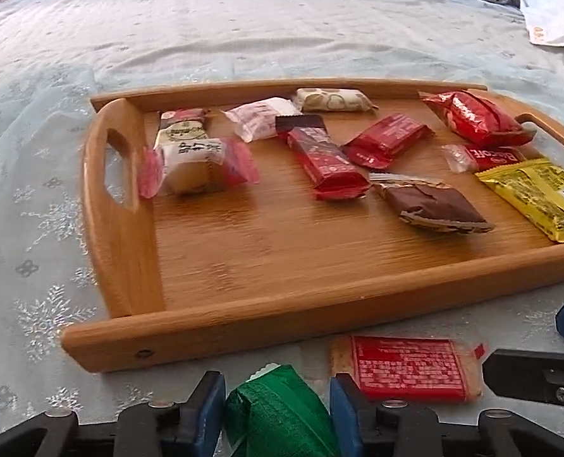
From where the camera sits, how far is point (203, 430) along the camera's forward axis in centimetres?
10.1

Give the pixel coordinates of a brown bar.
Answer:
[432,205]

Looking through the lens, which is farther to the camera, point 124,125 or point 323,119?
point 323,119

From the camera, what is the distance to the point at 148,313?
0.189 meters

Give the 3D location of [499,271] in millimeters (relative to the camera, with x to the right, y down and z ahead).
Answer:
(104, 19, 209)

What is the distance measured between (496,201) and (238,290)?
7.27 inches

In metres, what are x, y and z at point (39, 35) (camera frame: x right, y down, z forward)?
(-0.396, -0.327, 0.659)

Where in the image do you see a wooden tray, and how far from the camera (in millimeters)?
(220,338), 180 millimeters

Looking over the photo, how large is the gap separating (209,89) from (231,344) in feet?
0.797

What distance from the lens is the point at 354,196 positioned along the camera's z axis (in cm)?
26.6

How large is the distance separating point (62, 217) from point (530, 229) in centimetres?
28.4

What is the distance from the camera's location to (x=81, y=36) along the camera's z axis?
2.054 ft

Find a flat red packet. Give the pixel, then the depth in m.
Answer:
[401, 376], 0.178 m

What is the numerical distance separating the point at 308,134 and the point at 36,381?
219mm

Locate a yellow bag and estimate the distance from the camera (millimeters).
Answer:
[545, 196], 277 millimeters

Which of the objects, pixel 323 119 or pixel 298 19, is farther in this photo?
pixel 298 19

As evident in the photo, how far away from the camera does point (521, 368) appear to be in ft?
0.476

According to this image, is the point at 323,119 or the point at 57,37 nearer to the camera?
the point at 323,119

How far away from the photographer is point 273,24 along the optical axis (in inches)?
26.85

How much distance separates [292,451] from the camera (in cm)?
12.4

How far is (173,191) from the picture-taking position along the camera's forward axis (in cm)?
25.7
